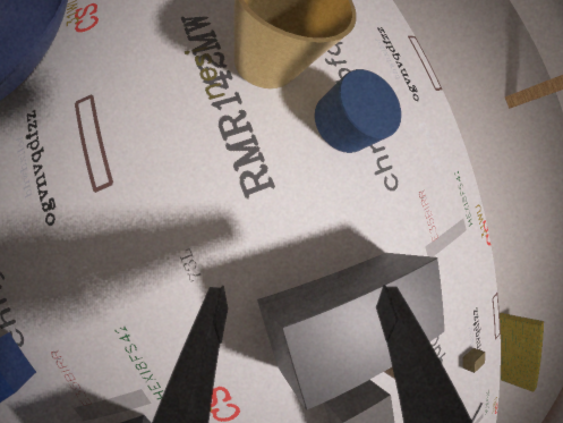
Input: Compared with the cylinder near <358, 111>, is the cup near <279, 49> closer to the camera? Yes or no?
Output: Yes
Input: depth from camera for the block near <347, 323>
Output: ~139 mm
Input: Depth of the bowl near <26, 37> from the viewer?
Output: ~131 mm
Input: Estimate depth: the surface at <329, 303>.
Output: ~144 mm
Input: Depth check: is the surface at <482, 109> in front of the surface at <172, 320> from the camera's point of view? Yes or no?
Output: No
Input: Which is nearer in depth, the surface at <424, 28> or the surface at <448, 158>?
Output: The surface at <448, 158>
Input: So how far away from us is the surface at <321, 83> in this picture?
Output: ~210 mm
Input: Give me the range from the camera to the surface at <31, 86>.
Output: ~139 mm
